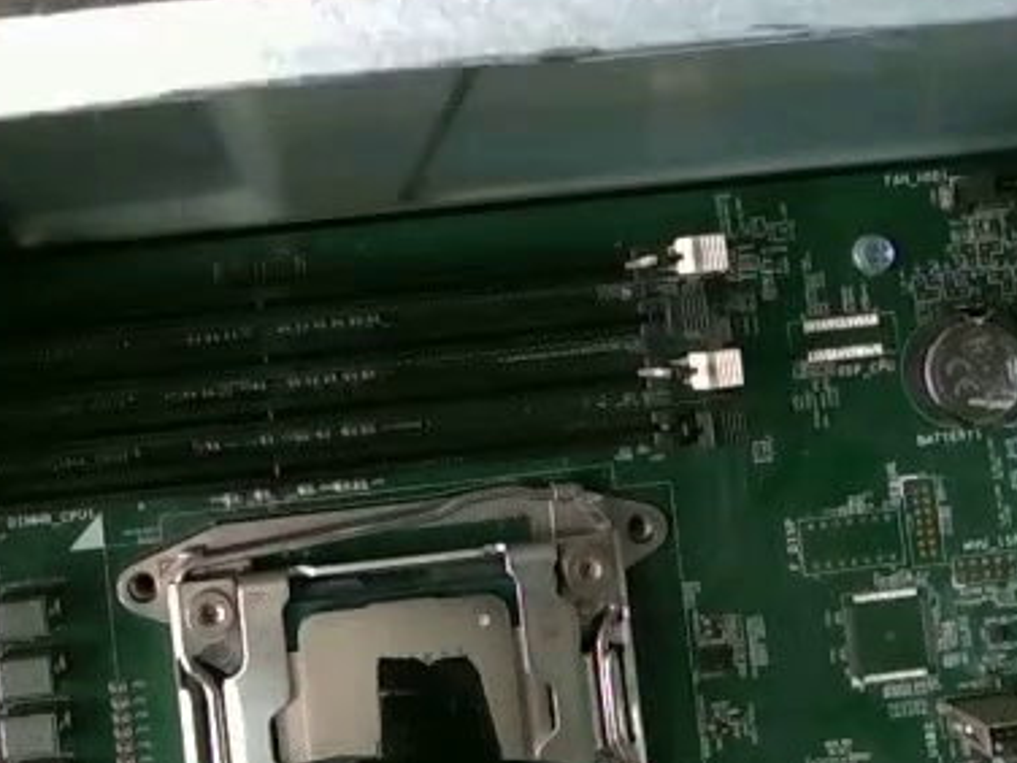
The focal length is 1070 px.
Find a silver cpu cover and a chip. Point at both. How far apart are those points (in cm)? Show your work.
Silver cpu cover: pixel (285, 612), depth ≈ 19.4 cm
Chip: pixel (885, 620), depth ≈ 20.3 cm
Difference across the image ≈ 11.4 cm
Depth difference = 20.3 − 19.4 = 0.9 cm
Distance = √(difference across the image² + depth difference²) = √(11.4² + 0.9²) = 11.4 cm
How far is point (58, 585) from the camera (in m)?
0.199
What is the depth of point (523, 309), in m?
0.202
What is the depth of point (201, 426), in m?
0.199
